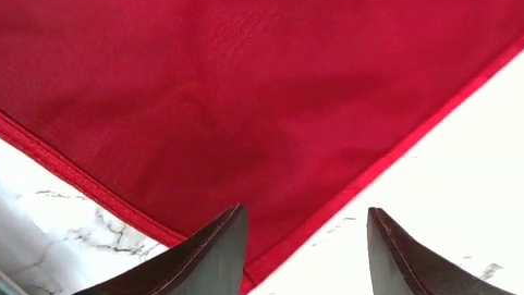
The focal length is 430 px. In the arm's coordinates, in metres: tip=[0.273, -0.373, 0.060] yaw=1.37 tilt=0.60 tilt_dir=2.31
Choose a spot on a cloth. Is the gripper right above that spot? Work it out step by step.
Cloth: at (194, 54)
Spot straight below the gripper: (276, 175)
Gap right in the image ≈ -0.027 m
Gap up in the image ≈ 0.053 m
Image right, in the arm's axes = (cos(yaw), sin(yaw)) = (cos(1.37), sin(1.37)) = (0.199, 0.980)
Image up, in the arm's axes = (-sin(yaw), cos(yaw)) = (-0.980, 0.199)
Move = gap right × image right + gap up × image up = -0.027 × (0.199, 0.980) + 0.053 × (-0.980, 0.199) = (-0.057, -0.016) m
New position = tip + move = (0.273, -0.373) + (-0.057, -0.016) = (0.216, -0.389) m
Distance to move = √((-0.057)² + (-0.016)²) = 0.059 m
Lined up (within 0.02 m)? 0.059 ≥ 0.02, so no
